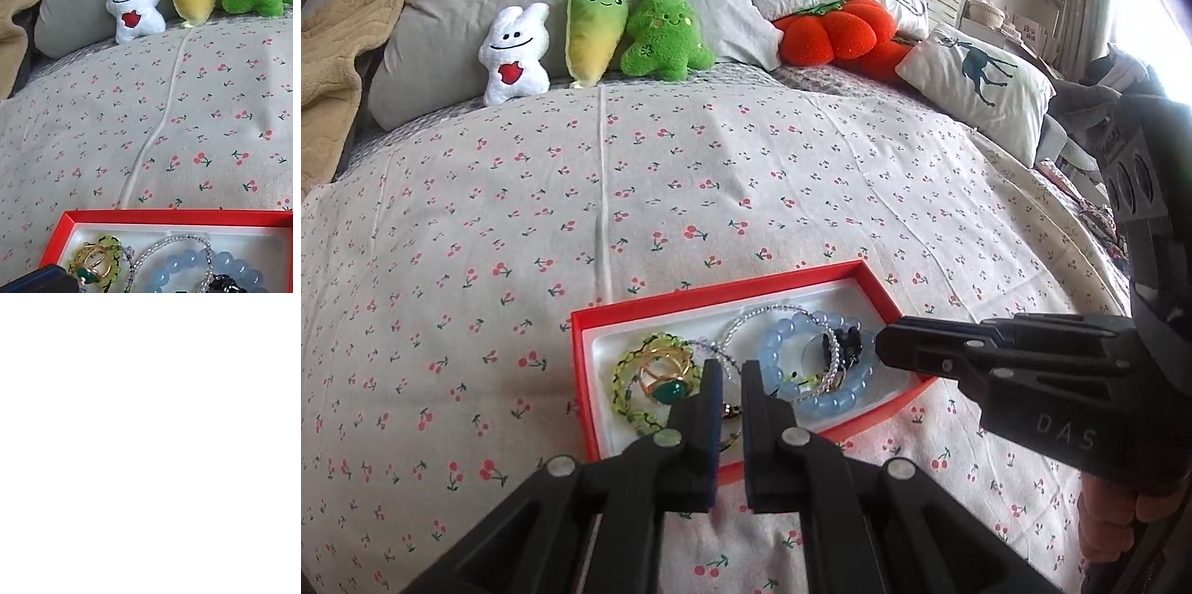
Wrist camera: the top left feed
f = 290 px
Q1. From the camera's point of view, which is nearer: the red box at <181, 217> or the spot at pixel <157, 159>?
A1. red box at <181, 217>

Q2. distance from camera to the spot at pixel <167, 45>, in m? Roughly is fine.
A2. 0.43

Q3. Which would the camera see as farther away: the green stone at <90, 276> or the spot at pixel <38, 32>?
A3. spot at pixel <38, 32>

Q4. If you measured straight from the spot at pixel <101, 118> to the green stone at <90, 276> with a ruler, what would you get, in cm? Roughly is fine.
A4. 27

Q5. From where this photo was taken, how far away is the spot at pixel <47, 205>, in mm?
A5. 337

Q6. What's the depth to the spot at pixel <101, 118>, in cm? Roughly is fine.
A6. 42

